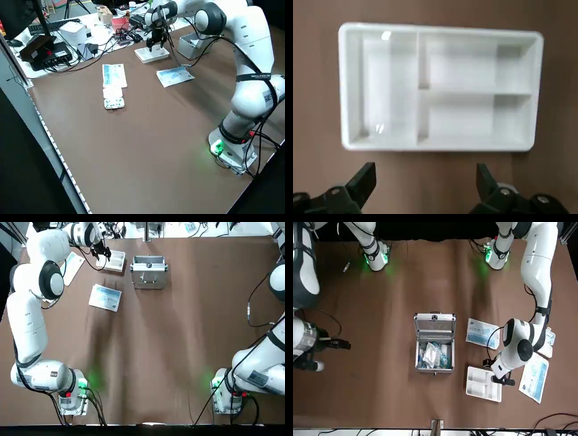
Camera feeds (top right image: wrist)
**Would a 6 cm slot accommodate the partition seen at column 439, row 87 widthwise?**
No

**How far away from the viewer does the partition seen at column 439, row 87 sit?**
235 mm

